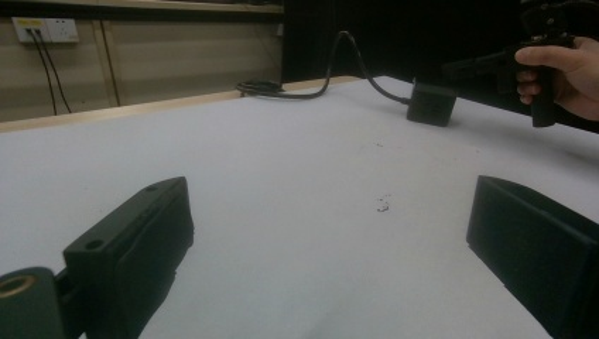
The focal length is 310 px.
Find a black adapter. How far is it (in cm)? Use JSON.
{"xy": [433, 98], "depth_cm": 42.9}
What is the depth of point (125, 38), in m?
1.272
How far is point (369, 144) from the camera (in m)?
0.370
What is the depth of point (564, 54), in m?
0.338
